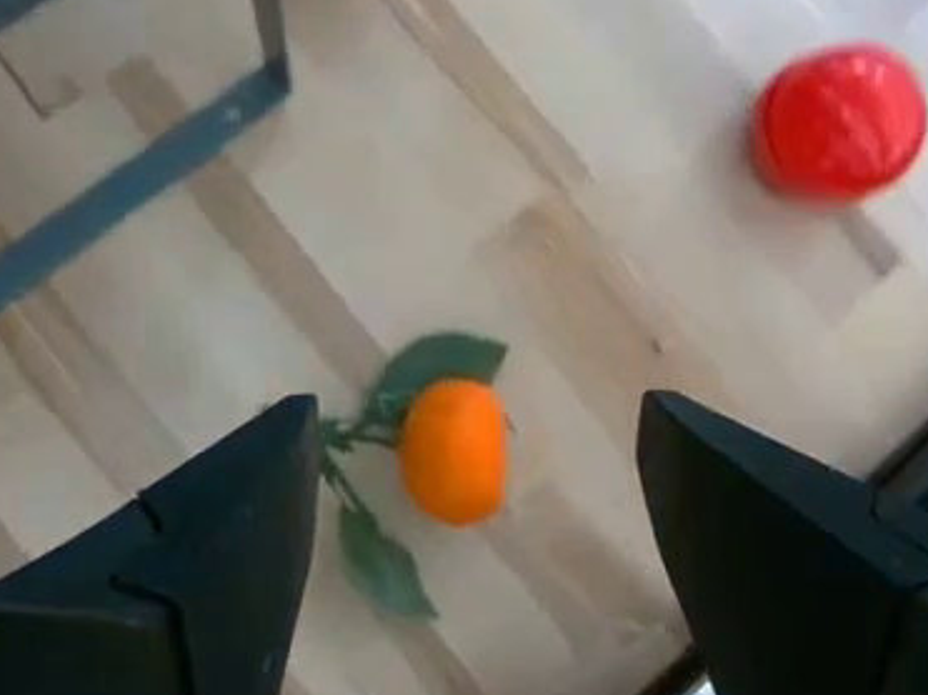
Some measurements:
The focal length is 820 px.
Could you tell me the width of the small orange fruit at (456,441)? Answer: 32 millimeters
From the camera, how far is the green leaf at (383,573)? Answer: 269 millimeters
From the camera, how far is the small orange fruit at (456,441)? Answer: 243 millimeters
